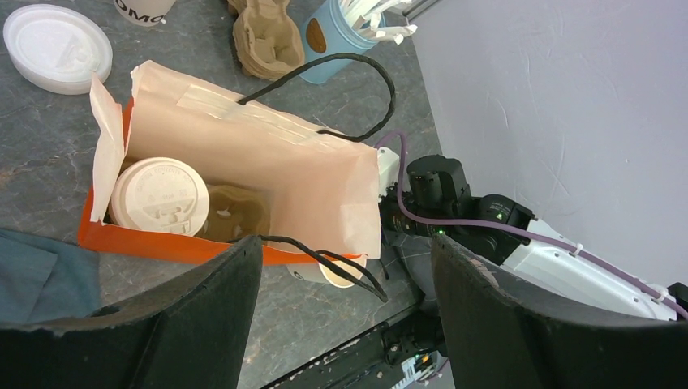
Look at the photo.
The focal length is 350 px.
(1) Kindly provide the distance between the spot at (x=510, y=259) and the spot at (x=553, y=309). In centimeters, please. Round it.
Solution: I get 40 cm.
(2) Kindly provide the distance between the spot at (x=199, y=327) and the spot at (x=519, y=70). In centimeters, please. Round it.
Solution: I get 89 cm.
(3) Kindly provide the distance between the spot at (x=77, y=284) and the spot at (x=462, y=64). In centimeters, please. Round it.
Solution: I get 89 cm.
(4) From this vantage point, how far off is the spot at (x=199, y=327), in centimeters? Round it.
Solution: Its depth is about 9 cm.
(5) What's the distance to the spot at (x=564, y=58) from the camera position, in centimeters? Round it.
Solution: Roughly 73 cm.
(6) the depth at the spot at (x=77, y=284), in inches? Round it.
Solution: Its depth is about 15 in.
